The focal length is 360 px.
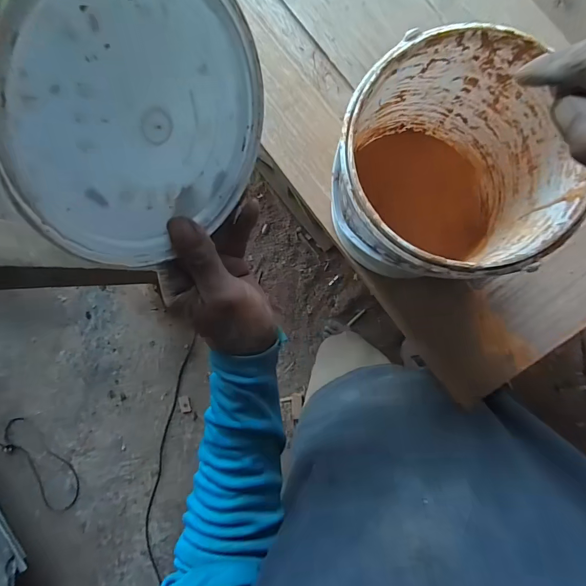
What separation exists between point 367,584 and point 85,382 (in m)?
1.553

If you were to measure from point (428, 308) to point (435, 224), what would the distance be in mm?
103

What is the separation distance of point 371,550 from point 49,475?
1.804 meters

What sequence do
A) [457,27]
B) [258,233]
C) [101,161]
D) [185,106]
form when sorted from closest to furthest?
1. [101,161]
2. [185,106]
3. [457,27]
4. [258,233]

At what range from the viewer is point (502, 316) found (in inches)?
17.80

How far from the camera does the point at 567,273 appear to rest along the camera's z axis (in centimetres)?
43.8

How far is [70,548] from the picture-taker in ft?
5.108

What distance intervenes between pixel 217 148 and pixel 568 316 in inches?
17.46

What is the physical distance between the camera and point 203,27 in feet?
0.684

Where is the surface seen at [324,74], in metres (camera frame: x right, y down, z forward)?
(0.041, -0.291, 0.463)

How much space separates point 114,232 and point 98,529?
5.782 ft

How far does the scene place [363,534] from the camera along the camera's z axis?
0.270m

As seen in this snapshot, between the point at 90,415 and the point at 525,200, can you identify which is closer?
the point at 525,200

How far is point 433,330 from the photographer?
45.4cm

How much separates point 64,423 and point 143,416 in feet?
1.079

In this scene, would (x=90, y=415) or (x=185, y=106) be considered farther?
(x=90, y=415)

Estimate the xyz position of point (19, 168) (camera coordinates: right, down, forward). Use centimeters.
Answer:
(-12.7, -5.8, 16.1)

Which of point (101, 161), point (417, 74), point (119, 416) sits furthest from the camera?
point (119, 416)

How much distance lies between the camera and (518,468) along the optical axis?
12.45 inches

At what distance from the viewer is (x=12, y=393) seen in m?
1.596

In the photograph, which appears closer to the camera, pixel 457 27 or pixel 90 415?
pixel 457 27

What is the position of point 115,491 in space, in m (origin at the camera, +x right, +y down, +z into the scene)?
(-0.718, 0.786, 1.507)

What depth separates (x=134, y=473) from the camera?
4.988ft
